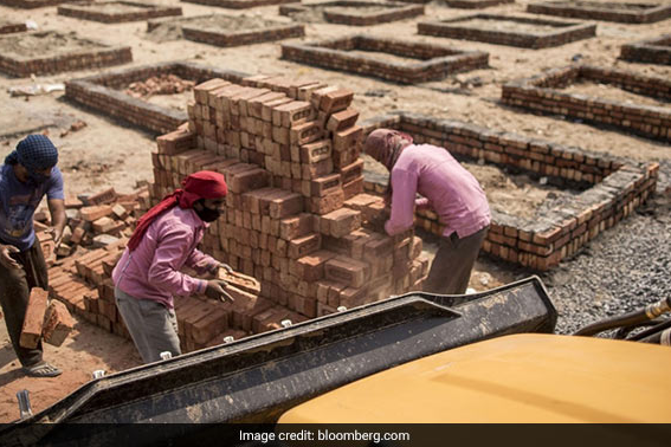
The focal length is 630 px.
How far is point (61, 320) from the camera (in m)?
4.570
